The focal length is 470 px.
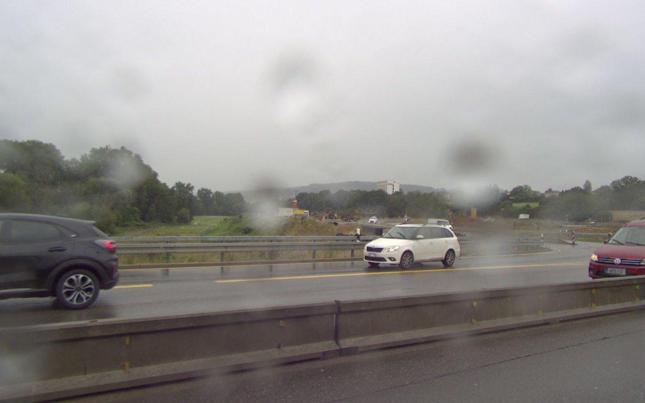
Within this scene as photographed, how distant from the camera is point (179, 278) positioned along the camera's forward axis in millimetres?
15586

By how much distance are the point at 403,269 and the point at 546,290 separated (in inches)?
339

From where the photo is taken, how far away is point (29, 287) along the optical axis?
23.0ft

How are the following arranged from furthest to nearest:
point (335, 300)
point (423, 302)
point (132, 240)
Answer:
1. point (132, 240)
2. point (423, 302)
3. point (335, 300)

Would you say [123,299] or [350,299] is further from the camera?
[123,299]

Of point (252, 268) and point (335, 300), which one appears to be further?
point (252, 268)

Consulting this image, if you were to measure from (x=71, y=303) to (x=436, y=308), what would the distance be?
5.90 meters

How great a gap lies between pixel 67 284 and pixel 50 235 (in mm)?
819

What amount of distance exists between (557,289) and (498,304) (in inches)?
58.9

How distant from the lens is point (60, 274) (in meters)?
7.30

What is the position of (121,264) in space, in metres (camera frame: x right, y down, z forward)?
(-3.50, 1.06, 7.91)

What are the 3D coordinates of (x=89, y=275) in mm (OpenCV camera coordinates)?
(-3883, 1193, 7527)

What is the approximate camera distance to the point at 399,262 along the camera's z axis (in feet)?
53.9

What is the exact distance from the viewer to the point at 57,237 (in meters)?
7.45

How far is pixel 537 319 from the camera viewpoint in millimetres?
7125

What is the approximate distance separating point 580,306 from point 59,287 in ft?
27.9

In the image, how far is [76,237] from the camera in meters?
7.49

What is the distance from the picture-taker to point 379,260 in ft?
56.4

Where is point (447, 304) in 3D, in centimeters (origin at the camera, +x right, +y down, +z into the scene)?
(165, 133, 624)

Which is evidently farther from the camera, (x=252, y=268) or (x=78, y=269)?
(x=252, y=268)

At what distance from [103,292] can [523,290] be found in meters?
6.71

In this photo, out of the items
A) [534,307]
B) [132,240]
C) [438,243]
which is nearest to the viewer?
[534,307]

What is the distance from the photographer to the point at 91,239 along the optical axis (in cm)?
756
